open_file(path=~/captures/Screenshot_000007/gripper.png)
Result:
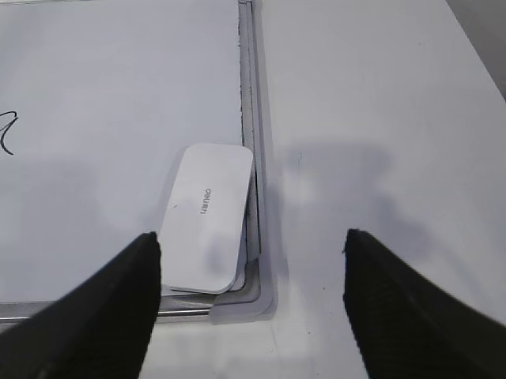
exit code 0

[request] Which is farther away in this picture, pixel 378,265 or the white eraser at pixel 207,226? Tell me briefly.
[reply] Probably the white eraser at pixel 207,226.
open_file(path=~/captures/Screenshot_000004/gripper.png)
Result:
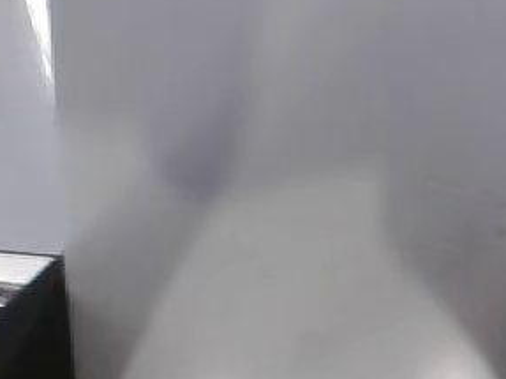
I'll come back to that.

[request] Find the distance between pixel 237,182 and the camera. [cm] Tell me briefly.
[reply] The camera is 9.5 cm from pixel 237,182.
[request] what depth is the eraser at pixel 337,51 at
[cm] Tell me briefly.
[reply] It's 8.9 cm away.
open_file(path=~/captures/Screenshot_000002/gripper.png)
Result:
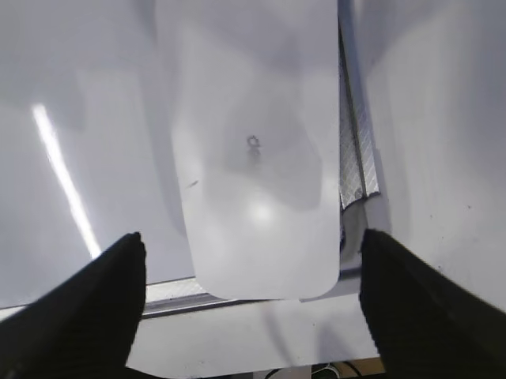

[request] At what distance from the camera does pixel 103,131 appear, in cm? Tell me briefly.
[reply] That's 17.6 cm.
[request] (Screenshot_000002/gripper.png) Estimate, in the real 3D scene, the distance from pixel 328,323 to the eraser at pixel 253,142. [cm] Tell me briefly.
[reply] Looks like 12.9 cm.
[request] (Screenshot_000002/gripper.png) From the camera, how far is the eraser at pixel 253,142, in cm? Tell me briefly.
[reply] I'd estimate 13.8 cm.
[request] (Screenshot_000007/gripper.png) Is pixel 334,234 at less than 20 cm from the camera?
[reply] no
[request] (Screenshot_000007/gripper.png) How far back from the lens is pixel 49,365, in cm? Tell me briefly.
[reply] Somewhere near 5.9 cm.
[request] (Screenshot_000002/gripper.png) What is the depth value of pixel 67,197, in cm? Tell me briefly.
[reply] That's 18.9 cm.
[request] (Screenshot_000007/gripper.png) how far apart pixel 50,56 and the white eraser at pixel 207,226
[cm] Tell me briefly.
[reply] Roughly 32.1 cm in a straight line.
